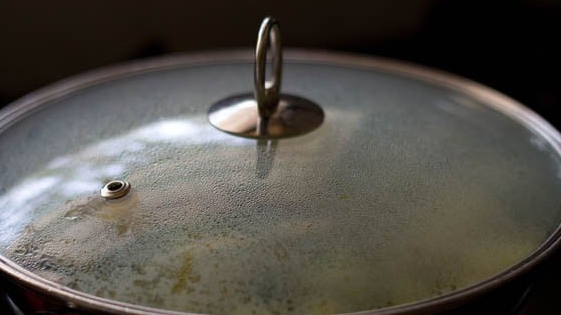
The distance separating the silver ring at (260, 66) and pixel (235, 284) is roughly 11.9 centimeters.
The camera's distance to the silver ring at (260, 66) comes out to 42.2 centimeters.
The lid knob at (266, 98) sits 43.7 centimeters from the camera.
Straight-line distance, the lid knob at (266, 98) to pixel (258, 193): 6.7 centimeters.
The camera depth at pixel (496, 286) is 34.6 centimeters.
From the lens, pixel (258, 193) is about 39.1 centimeters away.
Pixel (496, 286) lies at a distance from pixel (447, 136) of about 12.1 centimeters.
